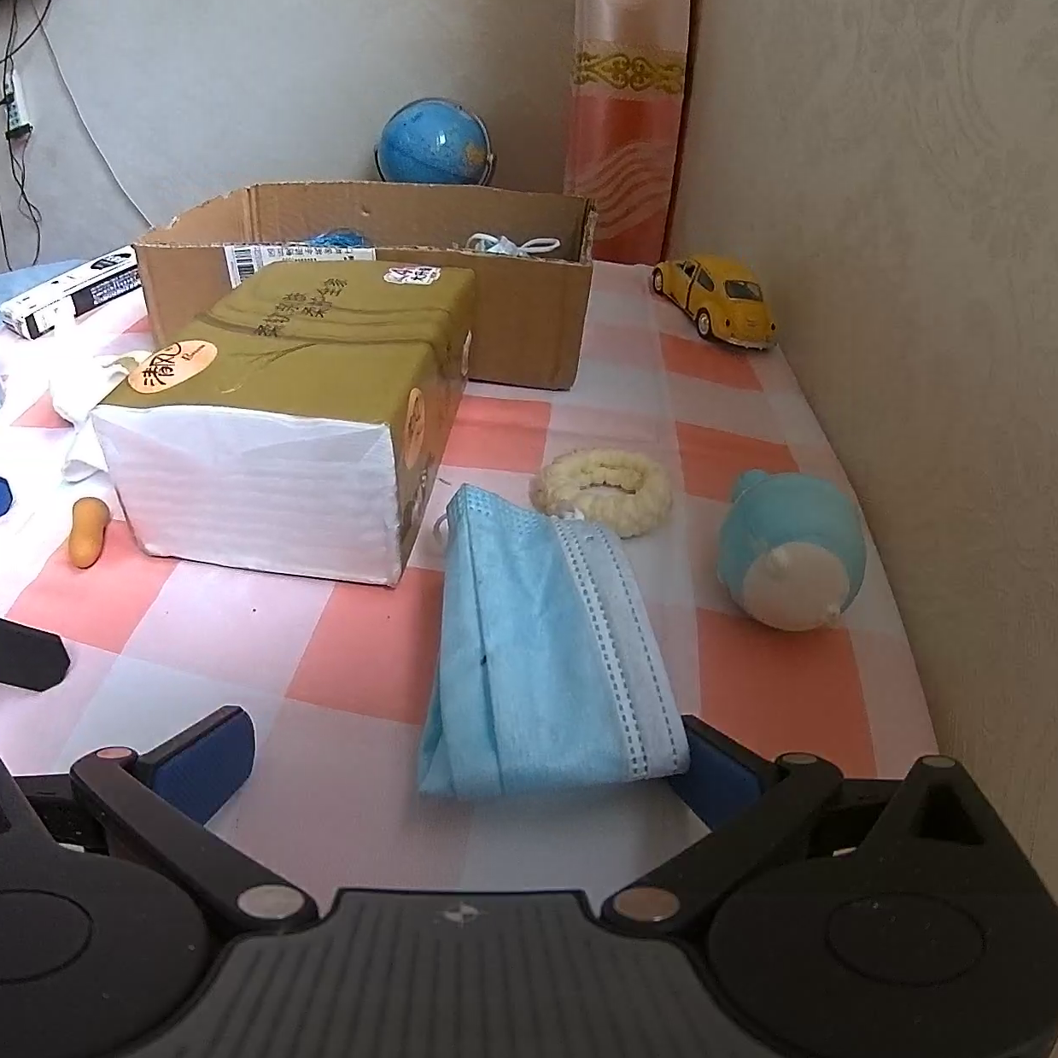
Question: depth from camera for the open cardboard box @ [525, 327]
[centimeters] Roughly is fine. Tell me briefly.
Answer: 26 cm.

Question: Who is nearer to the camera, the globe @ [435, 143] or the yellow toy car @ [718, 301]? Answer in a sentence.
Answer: The nearer one is the yellow toy car.

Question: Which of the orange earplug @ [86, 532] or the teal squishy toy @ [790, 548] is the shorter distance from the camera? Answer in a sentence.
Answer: The teal squishy toy is nearer the lens.

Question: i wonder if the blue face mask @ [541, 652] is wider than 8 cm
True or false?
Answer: False.

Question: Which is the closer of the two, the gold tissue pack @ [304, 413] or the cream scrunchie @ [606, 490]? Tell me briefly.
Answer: The gold tissue pack.

